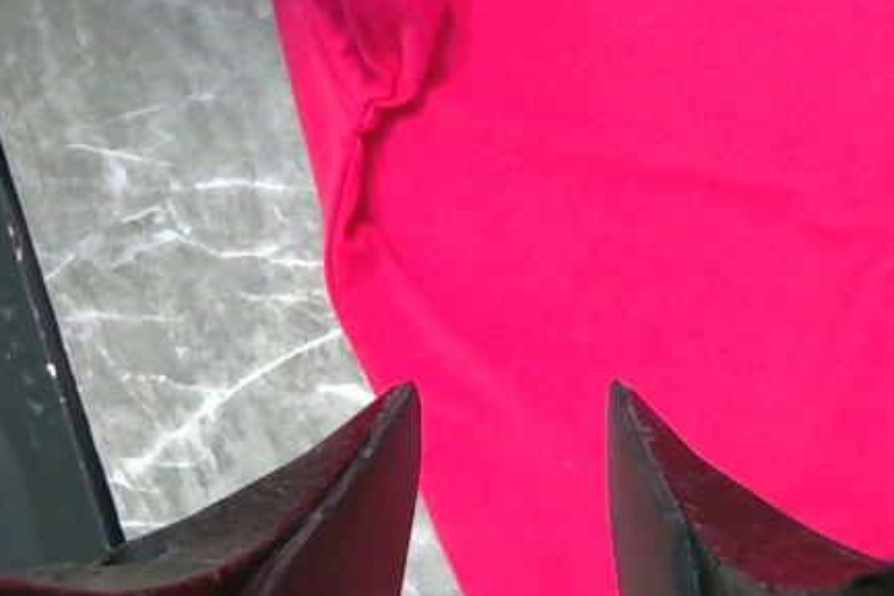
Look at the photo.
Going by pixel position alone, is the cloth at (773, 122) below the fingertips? No.
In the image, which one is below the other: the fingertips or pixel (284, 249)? In the image, the fingertips are below pixel (284, 249).
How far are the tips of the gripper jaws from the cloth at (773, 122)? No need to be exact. Around 176 mm, I'd say.
